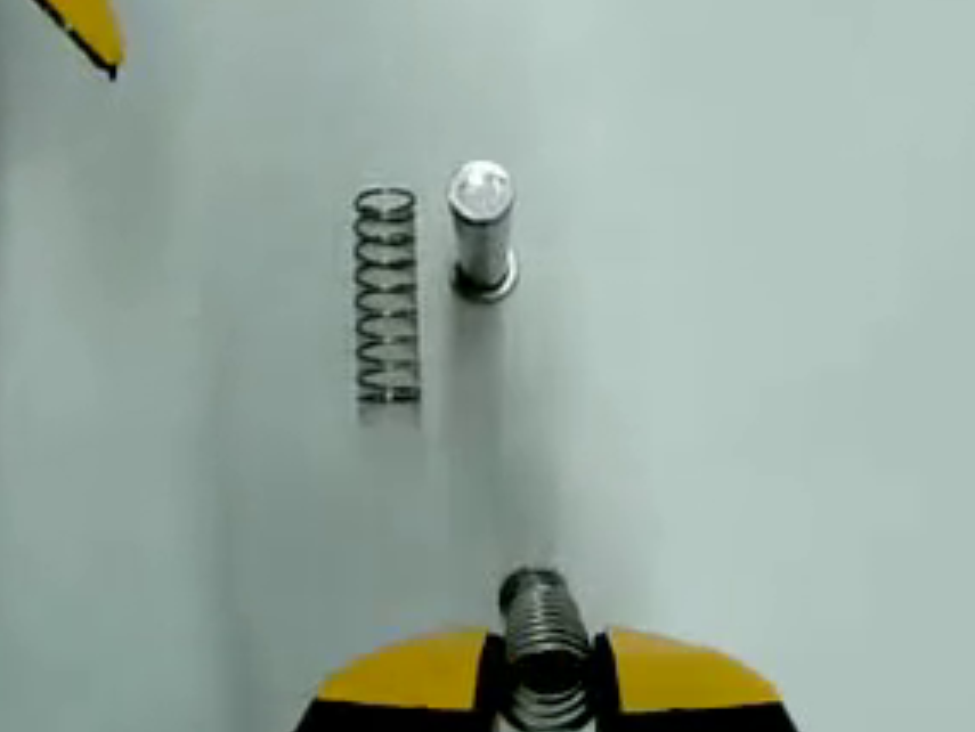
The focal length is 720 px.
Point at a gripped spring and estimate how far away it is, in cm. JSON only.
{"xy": [538, 648], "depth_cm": 11.1}
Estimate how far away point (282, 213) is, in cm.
17.9
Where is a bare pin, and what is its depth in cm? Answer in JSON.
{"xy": [487, 230], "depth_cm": 12.7}
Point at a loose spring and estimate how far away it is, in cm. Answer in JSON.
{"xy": [384, 295], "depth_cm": 17.5}
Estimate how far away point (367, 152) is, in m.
0.184
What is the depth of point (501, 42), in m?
0.195
